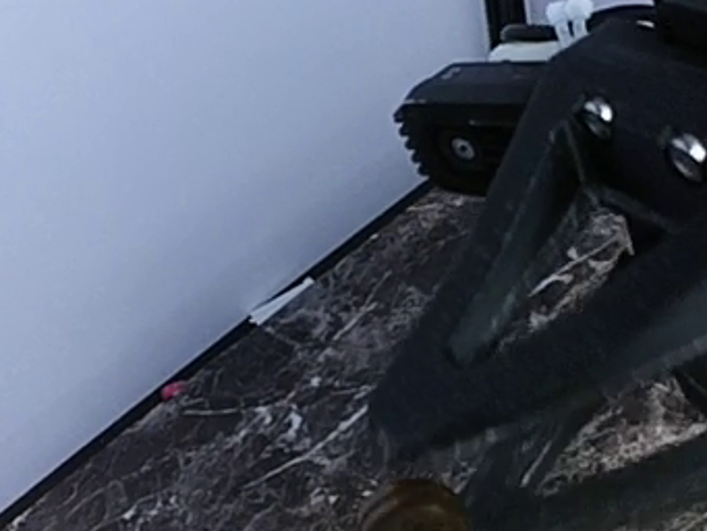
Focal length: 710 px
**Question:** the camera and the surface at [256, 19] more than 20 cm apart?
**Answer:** yes

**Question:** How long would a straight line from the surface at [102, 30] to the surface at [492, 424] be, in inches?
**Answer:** 16.5 in

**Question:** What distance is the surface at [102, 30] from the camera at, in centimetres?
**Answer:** 43.1 cm

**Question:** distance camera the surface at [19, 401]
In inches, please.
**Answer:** 18.6 in

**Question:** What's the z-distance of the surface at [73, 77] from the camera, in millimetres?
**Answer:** 429 mm

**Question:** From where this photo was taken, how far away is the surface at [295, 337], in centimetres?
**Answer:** 54.1 cm

